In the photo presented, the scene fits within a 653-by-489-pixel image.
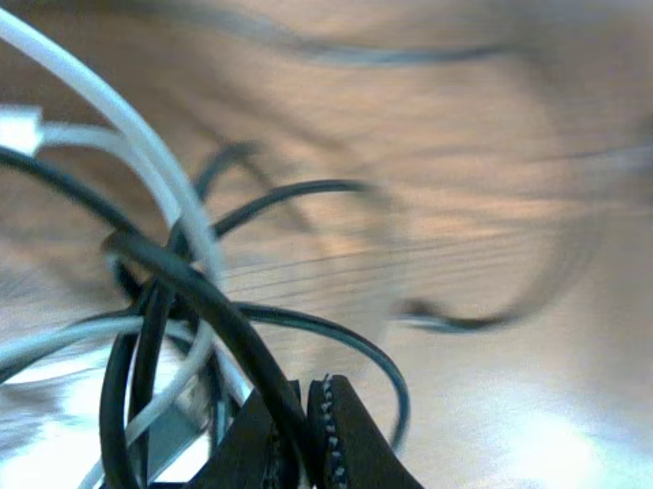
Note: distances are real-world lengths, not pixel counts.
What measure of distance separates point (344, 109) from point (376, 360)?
14.7 centimetres

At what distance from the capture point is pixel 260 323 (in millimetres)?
225

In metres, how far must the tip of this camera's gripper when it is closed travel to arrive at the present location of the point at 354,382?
0.169

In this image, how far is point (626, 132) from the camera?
0.415 meters

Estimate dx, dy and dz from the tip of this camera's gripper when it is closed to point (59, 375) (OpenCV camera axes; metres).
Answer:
(-0.107, 0.021, 0.084)

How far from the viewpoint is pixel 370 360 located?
0.262 meters

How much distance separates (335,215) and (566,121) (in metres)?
0.238

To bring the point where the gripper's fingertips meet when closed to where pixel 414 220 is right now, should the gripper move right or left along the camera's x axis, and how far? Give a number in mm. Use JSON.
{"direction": "right", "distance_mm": 60}

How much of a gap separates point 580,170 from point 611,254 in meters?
0.084

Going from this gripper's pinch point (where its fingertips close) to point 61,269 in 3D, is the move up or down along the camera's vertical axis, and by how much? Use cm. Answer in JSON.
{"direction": "up", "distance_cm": 2.3}

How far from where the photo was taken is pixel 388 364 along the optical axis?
265 millimetres

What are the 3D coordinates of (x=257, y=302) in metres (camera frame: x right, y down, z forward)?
(-0.035, 0.030, 0.226)

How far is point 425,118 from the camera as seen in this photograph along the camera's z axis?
0.286 m

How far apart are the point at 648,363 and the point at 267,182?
16.41 inches

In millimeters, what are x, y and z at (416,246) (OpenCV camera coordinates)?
(56, 1, 282)

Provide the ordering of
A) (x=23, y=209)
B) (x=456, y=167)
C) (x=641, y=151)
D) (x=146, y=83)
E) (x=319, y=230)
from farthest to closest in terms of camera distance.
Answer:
(x=641, y=151) → (x=456, y=167) → (x=319, y=230) → (x=146, y=83) → (x=23, y=209)

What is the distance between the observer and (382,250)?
0.878ft

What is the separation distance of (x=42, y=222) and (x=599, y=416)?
0.438m

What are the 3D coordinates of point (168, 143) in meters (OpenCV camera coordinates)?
(-0.074, -0.047, 0.203)

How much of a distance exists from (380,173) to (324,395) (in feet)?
0.649

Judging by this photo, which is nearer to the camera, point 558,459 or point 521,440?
point 521,440

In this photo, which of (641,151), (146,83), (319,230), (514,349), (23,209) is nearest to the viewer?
(23,209)

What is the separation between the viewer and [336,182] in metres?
0.251

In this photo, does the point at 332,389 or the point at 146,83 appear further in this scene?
the point at 146,83

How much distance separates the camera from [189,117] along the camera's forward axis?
0.208m

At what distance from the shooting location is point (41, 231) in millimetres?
176

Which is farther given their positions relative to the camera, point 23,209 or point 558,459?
point 558,459
